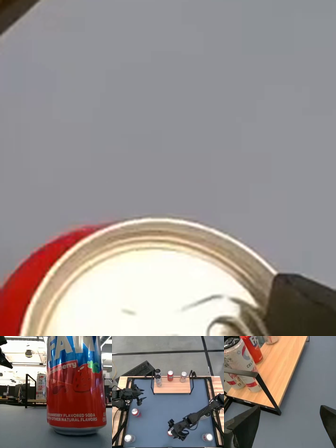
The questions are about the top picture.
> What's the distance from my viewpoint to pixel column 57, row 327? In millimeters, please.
about 102 mm
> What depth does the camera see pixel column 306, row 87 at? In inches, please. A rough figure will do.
about 12 in
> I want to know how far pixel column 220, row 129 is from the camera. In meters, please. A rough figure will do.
about 0.28 m
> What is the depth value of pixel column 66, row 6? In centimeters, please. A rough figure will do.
about 28 cm
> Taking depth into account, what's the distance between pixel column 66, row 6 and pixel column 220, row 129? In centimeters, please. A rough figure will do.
about 9 cm
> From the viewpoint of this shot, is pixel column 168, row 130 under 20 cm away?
no
